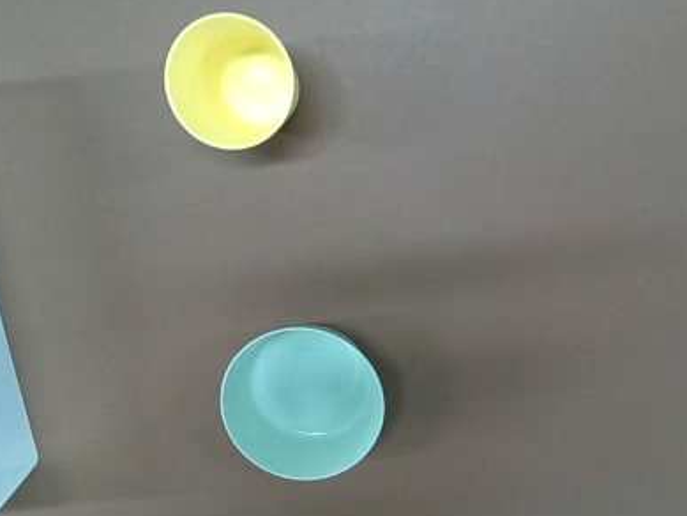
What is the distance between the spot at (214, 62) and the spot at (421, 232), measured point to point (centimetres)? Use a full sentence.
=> The spot at (214, 62) and the spot at (421, 232) sit about 18.2 centimetres from each other.
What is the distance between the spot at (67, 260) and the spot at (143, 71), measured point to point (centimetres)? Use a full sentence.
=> The spot at (67, 260) and the spot at (143, 71) sit about 15.3 centimetres from each other.
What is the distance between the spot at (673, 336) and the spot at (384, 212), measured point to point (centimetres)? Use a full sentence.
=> The spot at (673, 336) and the spot at (384, 212) sit about 23.7 centimetres from each other.
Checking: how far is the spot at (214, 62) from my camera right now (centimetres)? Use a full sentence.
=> In camera coordinates, the spot at (214, 62) has a depth of 47.0 centimetres.
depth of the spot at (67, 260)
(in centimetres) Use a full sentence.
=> The scene depth at the spot at (67, 260) is 53.3 centimetres.
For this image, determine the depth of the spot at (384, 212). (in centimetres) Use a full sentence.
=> Looking through the camera, the spot at (384, 212) is about 50.0 centimetres away.
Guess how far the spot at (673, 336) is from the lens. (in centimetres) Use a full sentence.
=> By my estimate, the spot at (673, 336) is 49.6 centimetres from the camera.
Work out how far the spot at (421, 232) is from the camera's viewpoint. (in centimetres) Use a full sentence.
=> The spot at (421, 232) sits 50.1 centimetres from the camera.
